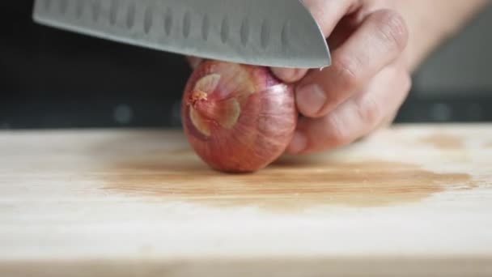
Q: Can the hand, opened 7cm, get around the red onion?
A: yes
Q: How far away from the viewer does the red onion sit? Use cm. Leave out the unit.
A: 39.0
